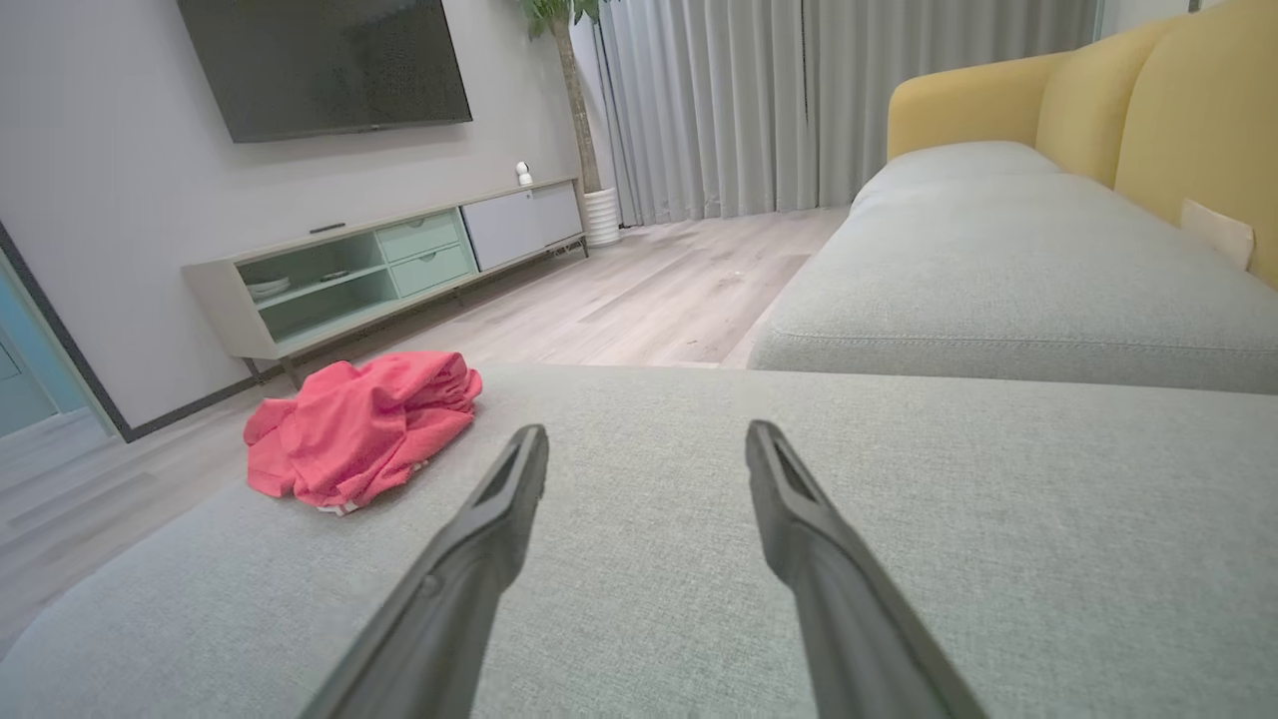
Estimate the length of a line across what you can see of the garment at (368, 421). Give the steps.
True span ≈ 20.7 cm
Opposite edges: (253, 487), (466, 367)
Span in pixels = √((466 − 253)² + (487 − 367)²) = 244 px
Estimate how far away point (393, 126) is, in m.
2.278
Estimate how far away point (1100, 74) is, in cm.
119.6
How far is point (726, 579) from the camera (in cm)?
22.4
